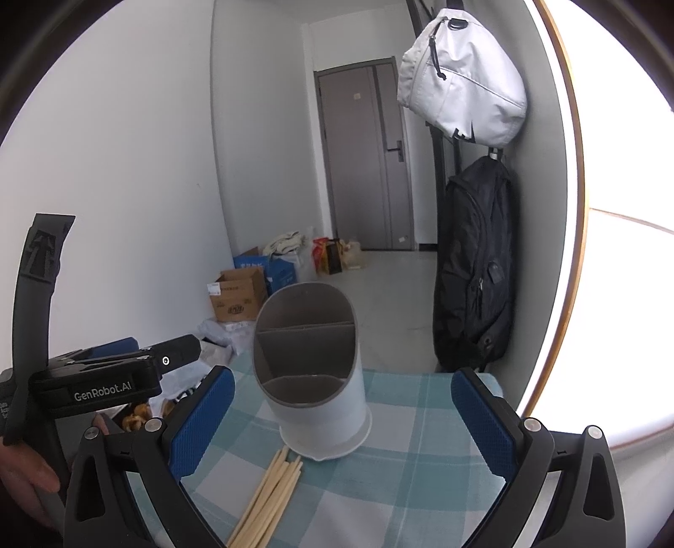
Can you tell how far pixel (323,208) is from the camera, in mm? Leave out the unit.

2572

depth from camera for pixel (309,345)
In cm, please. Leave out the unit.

27

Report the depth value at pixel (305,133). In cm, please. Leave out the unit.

212

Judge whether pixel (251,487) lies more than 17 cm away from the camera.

yes

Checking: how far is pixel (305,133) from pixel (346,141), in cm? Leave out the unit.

42

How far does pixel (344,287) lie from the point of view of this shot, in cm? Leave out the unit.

181

